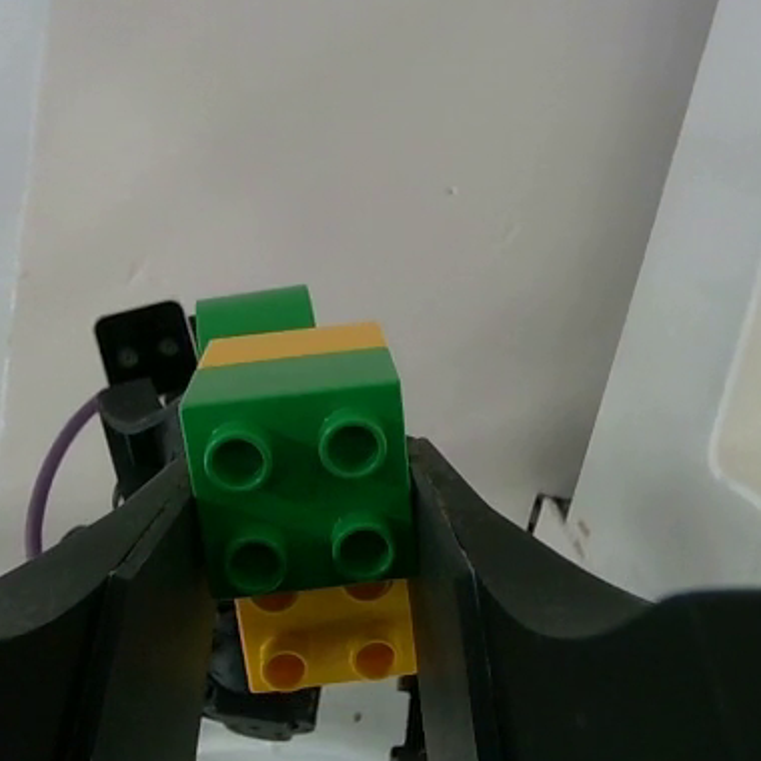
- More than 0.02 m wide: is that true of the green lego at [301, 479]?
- yes
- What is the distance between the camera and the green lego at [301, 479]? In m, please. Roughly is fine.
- The depth is 0.11 m.
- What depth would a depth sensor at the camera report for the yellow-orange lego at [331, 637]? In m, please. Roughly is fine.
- 0.13 m.
